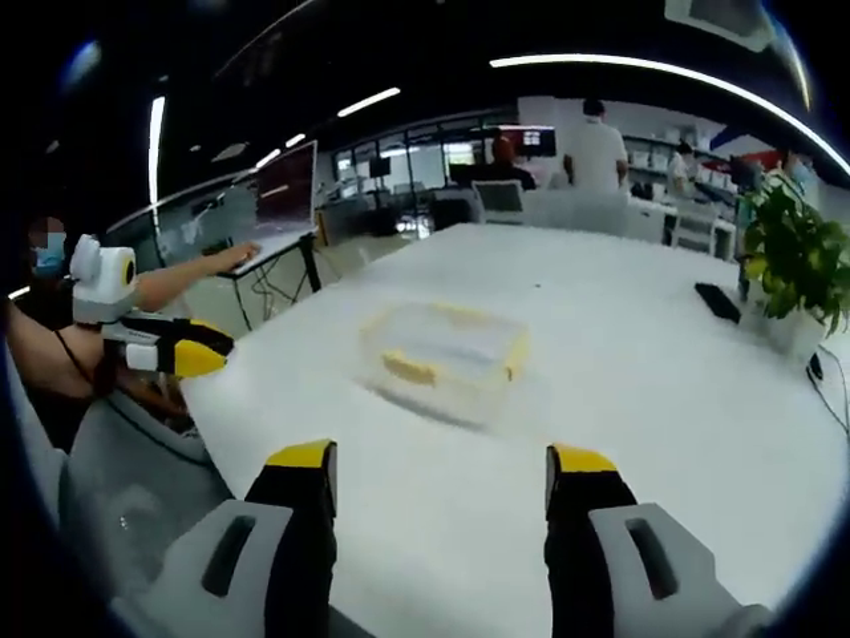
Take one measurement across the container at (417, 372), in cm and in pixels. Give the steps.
Real span ~ 13.4 cm
Edges: (425, 415), (453, 307)
Span in the image = sqrt((453 - 425)**2 + (415 - 307)**2) = 112 px
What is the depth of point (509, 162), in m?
2.037
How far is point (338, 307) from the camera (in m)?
0.572
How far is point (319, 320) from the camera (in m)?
0.527
